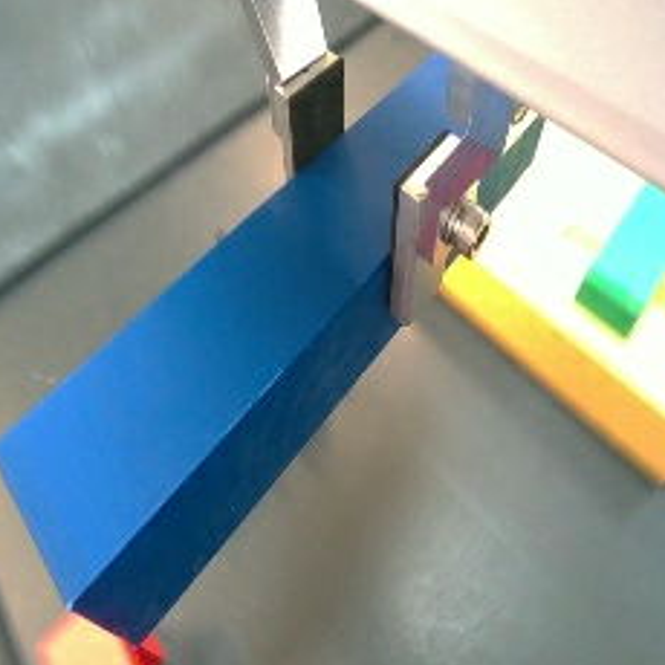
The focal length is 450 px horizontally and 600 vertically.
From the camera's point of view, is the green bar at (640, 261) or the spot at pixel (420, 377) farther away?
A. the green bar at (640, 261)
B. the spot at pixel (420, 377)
B
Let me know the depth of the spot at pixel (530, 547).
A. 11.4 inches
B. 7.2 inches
A
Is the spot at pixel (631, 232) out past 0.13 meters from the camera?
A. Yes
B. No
A
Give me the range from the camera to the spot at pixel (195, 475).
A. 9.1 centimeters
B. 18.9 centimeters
A
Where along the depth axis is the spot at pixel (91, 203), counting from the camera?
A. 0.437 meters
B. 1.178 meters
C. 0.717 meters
A
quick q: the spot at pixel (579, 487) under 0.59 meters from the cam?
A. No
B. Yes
B
